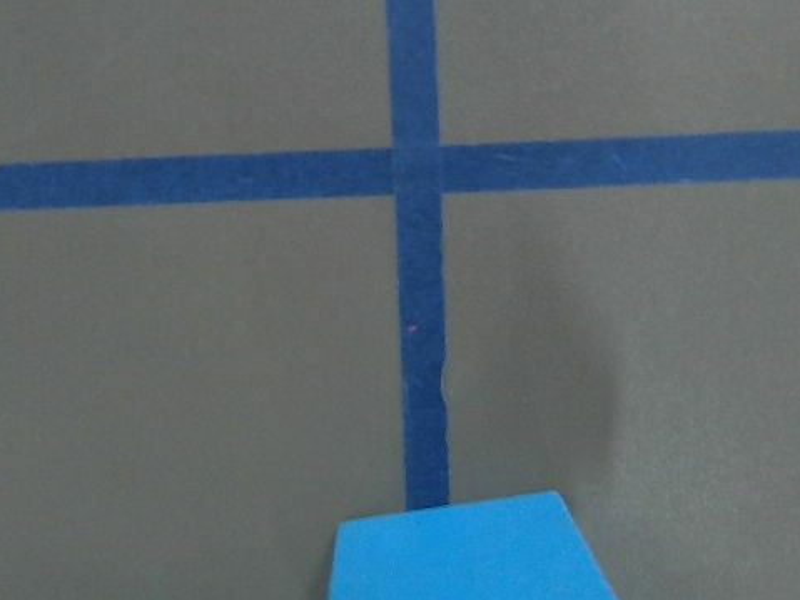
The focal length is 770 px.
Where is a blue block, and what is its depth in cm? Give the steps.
Location: (468, 595)
Opposite edges: (329, 587), (610, 587)
Size in pixels = 610 - 329 = 281 px
Physical size ~ 5.0 cm
Distance = focal length * physical size / size in pixels = 770 * 5.0 / 281 = 13.7 cm
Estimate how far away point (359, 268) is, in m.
0.167
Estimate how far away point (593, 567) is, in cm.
13.9
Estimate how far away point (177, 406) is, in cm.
17.3
